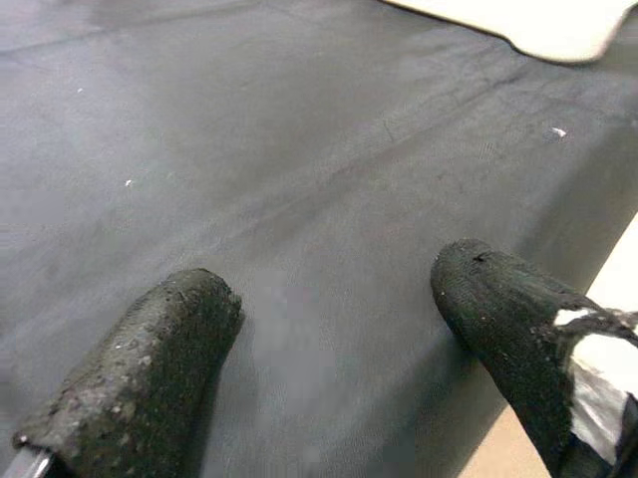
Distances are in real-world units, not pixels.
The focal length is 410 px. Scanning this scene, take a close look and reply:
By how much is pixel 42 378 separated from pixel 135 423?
2.09 inches

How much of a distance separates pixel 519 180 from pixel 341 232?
0.07 m

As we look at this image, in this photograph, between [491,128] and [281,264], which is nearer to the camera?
[281,264]

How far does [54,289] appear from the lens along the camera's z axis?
0.370 feet

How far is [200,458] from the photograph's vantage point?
0.269ft

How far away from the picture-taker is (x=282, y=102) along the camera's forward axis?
0.19 meters

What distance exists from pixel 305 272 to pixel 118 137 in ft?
0.35

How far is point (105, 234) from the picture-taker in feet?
0.42

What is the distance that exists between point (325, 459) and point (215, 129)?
134 mm

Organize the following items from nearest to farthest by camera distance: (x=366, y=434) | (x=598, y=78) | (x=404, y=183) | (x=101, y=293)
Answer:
(x=366, y=434) → (x=101, y=293) → (x=404, y=183) → (x=598, y=78)

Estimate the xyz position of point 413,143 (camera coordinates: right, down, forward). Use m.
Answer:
(0.037, -0.039, 0.164)

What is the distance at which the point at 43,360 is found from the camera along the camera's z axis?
9.8cm

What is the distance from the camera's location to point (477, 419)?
95 millimetres

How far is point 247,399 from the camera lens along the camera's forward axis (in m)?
0.09

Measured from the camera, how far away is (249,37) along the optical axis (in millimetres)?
243

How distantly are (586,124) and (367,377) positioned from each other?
15.8 cm

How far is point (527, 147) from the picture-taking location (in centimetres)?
16.5

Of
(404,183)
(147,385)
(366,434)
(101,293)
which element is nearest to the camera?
(147,385)

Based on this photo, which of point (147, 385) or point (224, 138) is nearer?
point (147, 385)

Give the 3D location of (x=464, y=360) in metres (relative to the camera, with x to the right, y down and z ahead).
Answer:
(0.034, 0.030, 0.098)

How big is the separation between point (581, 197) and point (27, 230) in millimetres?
190

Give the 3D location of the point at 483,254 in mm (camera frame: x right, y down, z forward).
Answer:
(35, 3, 88)
